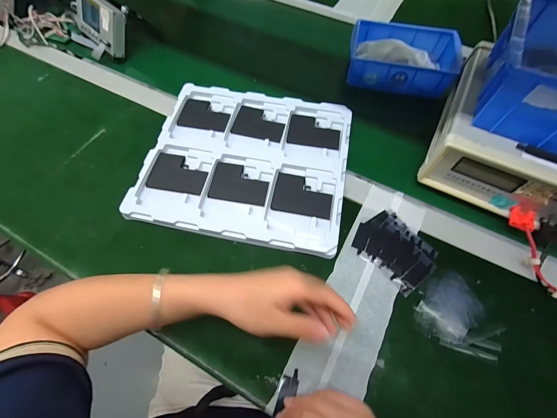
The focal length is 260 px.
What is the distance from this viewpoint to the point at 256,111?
1.586 feet

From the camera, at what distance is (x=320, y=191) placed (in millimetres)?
413

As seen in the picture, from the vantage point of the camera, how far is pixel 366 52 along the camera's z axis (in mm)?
505

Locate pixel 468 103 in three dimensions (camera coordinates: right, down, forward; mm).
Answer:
(269, -149, 373)

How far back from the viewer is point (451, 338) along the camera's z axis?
32.4 cm

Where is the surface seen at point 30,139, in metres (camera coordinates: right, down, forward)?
(-0.436, -0.123, 0.464)

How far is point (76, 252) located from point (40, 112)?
313mm

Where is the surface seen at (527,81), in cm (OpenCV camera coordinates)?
(26.7, -13.6, 28.2)

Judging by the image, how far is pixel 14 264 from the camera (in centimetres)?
100.6

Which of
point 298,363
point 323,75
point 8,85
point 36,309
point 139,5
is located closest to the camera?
point 36,309

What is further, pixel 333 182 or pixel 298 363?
pixel 333 182

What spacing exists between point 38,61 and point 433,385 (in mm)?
902

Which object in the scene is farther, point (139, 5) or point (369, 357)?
point (139, 5)

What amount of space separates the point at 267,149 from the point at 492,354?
1.340 ft

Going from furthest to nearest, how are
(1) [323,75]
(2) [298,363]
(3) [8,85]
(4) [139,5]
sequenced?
(4) [139,5] → (1) [323,75] → (3) [8,85] → (2) [298,363]

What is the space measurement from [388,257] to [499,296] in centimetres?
14.5

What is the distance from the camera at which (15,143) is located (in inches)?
18.24

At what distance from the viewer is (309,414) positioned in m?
0.247

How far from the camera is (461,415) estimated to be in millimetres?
284

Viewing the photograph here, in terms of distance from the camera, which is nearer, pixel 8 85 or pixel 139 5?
pixel 8 85

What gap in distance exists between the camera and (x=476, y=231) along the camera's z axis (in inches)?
15.20

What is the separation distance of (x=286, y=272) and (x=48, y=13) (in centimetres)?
79.0

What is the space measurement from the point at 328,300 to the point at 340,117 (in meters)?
0.336
